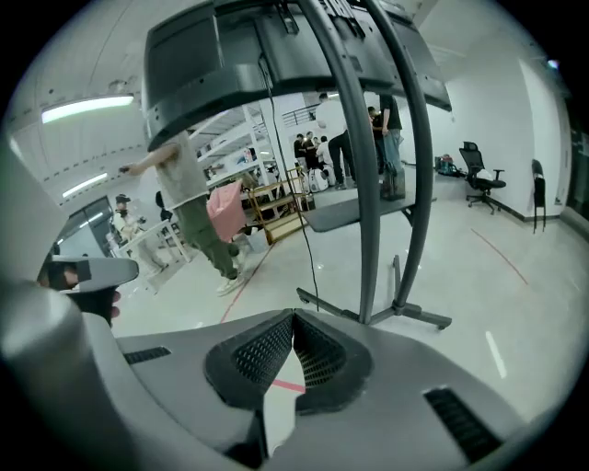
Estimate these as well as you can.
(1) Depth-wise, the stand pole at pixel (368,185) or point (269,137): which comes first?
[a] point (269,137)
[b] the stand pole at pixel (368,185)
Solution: [b]
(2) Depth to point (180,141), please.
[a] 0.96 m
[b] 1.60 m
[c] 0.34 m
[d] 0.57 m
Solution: [d]
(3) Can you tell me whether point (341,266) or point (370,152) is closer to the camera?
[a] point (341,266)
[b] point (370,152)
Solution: [b]
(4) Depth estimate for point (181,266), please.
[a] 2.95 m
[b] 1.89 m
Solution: [b]
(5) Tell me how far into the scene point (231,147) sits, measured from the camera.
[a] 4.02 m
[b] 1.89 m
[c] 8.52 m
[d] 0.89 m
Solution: [b]
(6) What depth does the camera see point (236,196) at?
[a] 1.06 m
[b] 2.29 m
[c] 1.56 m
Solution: [c]
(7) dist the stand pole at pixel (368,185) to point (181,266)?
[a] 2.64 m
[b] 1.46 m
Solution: [a]
